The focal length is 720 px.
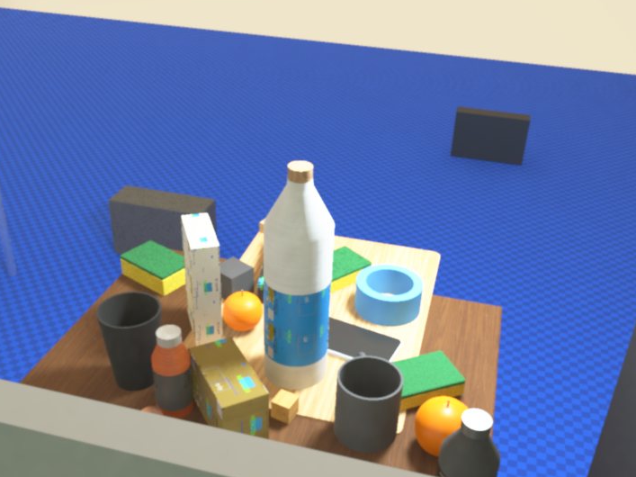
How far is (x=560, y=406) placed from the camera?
6.812 ft

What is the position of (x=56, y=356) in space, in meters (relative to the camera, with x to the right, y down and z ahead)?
(-0.372, 0.168, 1.022)

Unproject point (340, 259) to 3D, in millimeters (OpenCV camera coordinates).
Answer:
(38, 36, 1219)

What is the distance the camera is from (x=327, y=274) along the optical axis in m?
0.91

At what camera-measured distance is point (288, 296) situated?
2.955ft

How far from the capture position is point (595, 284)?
2.65 meters

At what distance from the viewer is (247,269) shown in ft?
3.76

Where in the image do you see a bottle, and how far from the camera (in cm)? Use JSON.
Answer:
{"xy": [172, 373], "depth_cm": 88.5}

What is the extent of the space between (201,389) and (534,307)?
1843 millimetres

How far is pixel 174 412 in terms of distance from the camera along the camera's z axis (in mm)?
916

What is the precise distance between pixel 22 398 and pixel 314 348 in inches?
27.24

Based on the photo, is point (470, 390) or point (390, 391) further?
point (470, 390)

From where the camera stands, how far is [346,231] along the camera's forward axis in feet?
9.61

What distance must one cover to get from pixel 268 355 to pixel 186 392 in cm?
12.1

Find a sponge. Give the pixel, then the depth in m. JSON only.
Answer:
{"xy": [155, 267], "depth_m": 1.165}

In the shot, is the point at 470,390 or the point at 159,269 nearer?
the point at 470,390

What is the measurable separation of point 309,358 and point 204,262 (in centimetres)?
19.2

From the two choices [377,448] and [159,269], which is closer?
[377,448]

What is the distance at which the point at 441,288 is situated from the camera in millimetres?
2591
